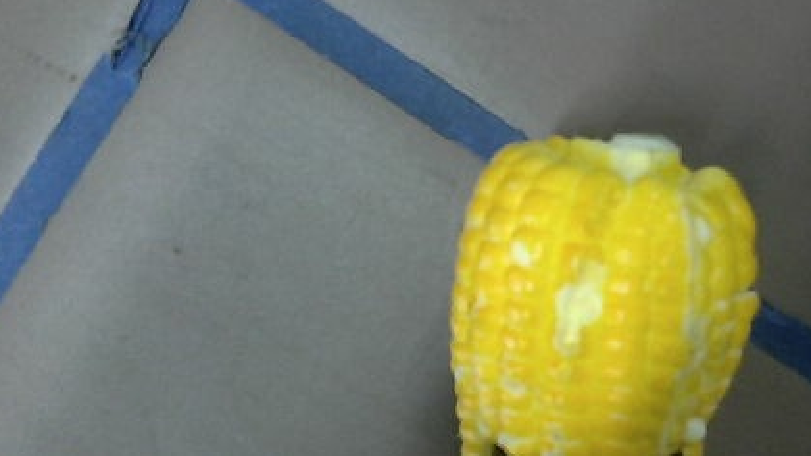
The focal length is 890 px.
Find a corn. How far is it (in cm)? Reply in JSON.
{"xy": [606, 304], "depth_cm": 13.3}
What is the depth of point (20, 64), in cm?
19.0
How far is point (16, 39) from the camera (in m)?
0.190
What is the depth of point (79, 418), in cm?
19.6
